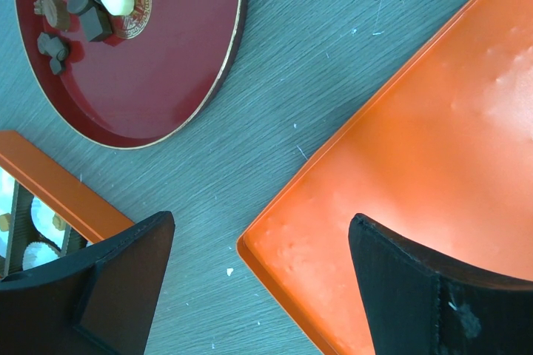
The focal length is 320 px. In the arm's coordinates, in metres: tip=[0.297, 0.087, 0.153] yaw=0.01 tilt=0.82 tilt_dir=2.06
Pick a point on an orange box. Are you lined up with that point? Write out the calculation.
Orange box: pixel (452, 159)
Going straight down, the gripper lands at: (335, 177)
Error right in the picture ≈ 0.087 m
Error up in the picture ≈ 0.019 m
Picture right, in the arm's axes = (cos(yaw), sin(yaw)) = (cos(0.01), sin(0.01)) = (1.000, 0.010)
Picture up, in the arm's axes = (-sin(yaw), cos(yaw)) = (-0.010, 1.000)
Move = error right × picture right + error up × picture up = 0.087 × (1.000, 0.010) + 0.019 × (-0.010, 1.000) = (0.087, 0.020) m
New position = tip + move = (0.297, 0.087) + (0.087, 0.020) = (0.384, 0.107) m
Length of the move = √(0.087² + 0.020²) = 0.089 m
Lined up (within 0.02 m)? 0.089 ≥ 0.02, so no
